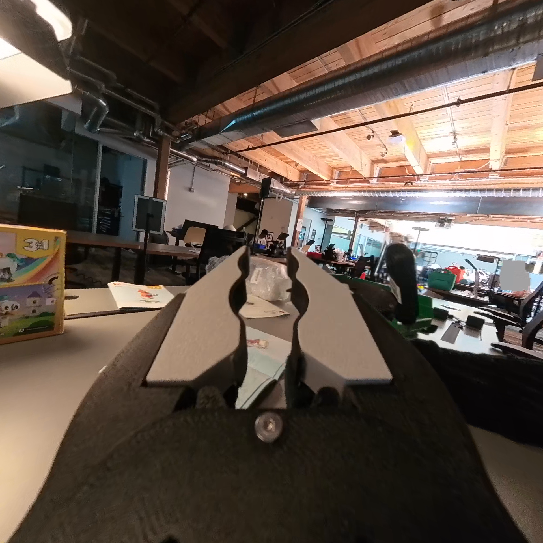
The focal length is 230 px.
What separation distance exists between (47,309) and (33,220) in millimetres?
3008

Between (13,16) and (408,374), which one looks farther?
(13,16)

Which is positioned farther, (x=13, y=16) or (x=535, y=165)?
(x=535, y=165)

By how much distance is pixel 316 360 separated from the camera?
2.69 inches

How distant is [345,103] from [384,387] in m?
3.208

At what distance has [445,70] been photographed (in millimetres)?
1892

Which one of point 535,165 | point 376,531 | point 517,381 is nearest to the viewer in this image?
point 376,531

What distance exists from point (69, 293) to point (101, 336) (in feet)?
0.741

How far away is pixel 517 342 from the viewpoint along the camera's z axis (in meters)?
2.899

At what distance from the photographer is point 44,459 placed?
162 mm

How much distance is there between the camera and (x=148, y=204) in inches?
77.19

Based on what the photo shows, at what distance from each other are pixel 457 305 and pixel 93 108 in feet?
19.416

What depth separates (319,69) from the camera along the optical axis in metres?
3.218

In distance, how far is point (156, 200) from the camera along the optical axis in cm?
197.3

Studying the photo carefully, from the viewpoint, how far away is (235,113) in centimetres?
353.4

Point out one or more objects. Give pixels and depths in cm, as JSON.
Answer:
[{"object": "dark sleeve", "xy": [484, 390], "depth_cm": 28.7}]

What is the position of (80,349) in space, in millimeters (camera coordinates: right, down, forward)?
(-246, 100, 293)

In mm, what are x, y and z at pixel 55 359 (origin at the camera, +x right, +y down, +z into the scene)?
(-253, 103, 266)
